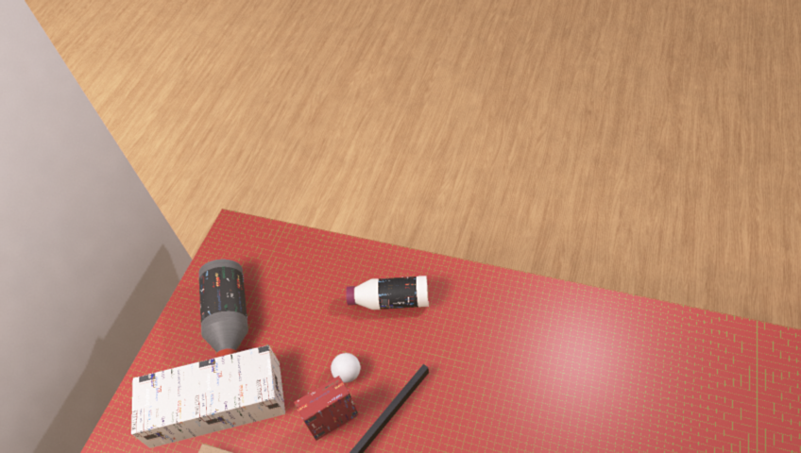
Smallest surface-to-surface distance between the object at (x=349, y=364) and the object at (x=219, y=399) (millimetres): 78mm
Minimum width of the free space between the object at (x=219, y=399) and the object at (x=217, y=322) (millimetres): 5mm
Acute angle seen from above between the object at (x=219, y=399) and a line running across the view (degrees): 13 deg
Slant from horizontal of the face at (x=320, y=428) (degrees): 90 deg
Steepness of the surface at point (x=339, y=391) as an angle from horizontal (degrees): 1 deg
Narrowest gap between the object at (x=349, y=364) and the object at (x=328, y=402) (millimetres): 16mm
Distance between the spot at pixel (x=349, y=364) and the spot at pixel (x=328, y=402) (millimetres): 86mm
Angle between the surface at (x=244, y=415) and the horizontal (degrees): 90 deg
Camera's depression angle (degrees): 54 deg
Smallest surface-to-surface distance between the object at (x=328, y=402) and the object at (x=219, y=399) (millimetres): 35mm
